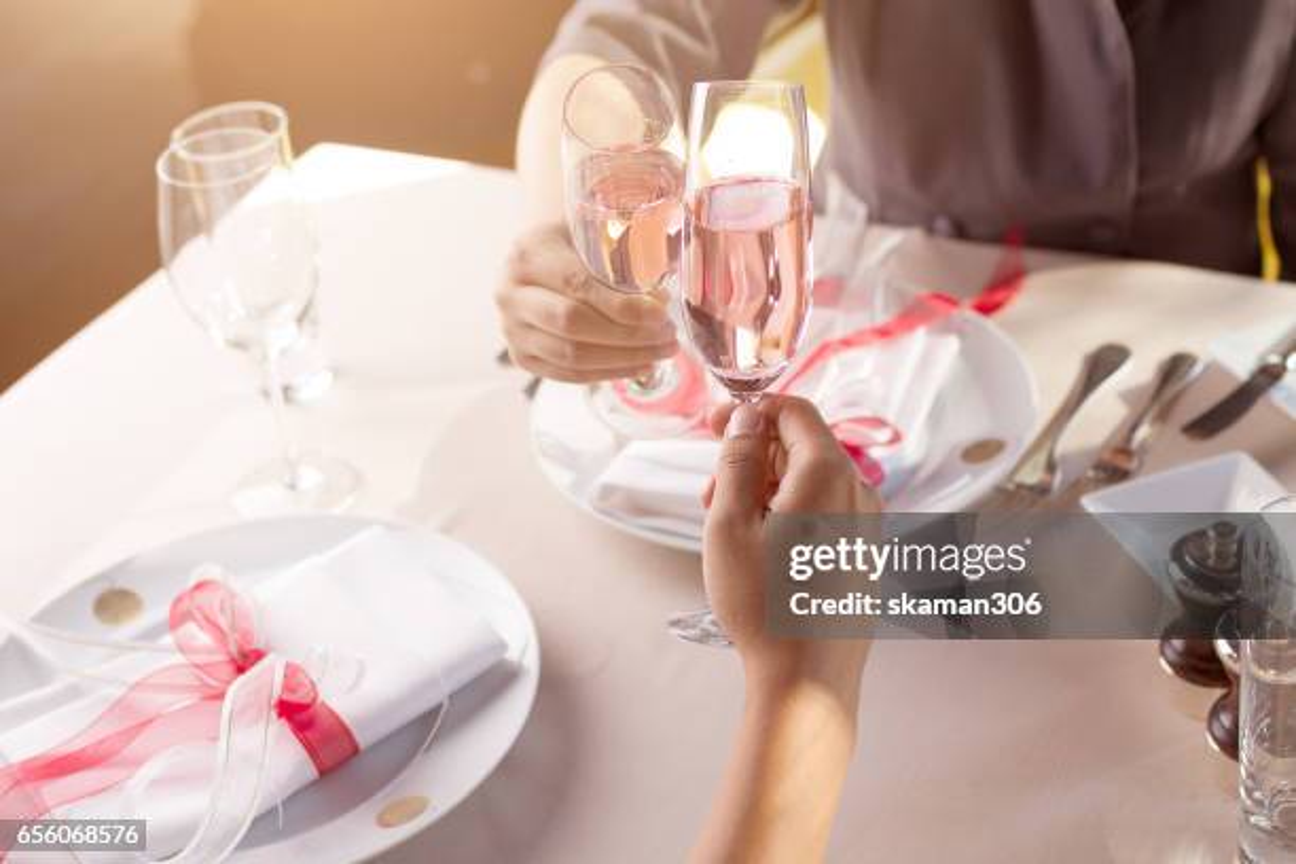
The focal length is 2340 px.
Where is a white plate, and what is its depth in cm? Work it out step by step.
Location: (934, 483)
Opposite edges: (536, 458), (1036, 411)
Size in pixels = sqrt((1036 - 536)^2 + (458 - 411)^2) = 502 px
True size: about 24.6 cm
Depth = focal length * true size / size in pixels = 2340 * 24.6 / 502 = 114.7 cm
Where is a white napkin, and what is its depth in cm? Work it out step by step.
Location: (835, 392)
Opposite edges: (594, 507), (958, 350)
Size in pixels = sqrt((958 - 594)^2 + (507 - 350)^2) = 396 px
True size: about 18.9 cm
Depth = focal length * true size / size in pixels = 2340 * 18.9 / 396 = 111.7 cm
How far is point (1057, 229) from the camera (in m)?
1.413
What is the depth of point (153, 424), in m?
1.217
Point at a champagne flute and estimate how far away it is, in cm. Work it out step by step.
Location: (746, 246)
Opposite edges: (721, 644), (754, 81)
Size in pixels = sqrt((754 - 721)^2 + (644 - 81)^2) = 564 px
True size: about 24.1 cm
Depth = focal length * true size / size in pixels = 2340 * 24.1 / 564 = 100.0 cm
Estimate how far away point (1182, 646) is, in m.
0.997
